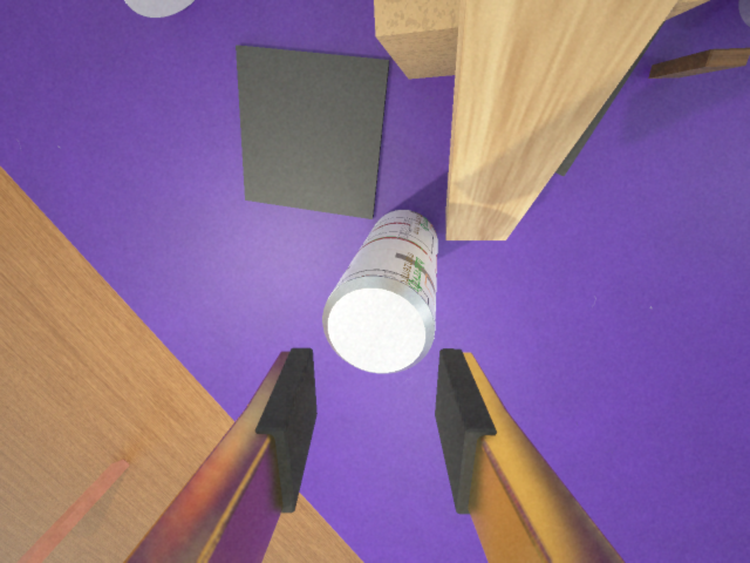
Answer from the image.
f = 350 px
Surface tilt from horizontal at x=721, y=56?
1 degree
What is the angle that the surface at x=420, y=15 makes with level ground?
0 degrees
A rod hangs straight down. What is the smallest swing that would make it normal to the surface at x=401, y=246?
90 degrees
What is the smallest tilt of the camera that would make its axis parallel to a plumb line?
27 degrees
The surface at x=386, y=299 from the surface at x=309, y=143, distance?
16 centimeters
